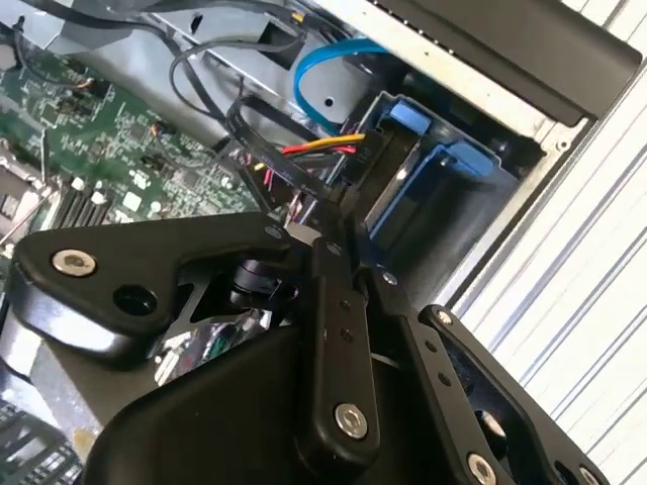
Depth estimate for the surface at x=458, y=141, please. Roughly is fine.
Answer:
0.17 meters
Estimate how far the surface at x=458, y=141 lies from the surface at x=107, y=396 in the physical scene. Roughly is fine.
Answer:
0.16 meters
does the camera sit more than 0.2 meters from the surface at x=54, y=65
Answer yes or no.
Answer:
Yes
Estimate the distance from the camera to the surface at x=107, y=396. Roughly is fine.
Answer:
0.06 meters
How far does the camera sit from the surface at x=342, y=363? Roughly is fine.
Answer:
0.07 meters
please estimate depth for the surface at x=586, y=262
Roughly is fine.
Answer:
0.33 meters
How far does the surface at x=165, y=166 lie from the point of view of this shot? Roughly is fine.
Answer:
0.33 meters
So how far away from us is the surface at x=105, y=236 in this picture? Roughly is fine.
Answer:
0.08 meters
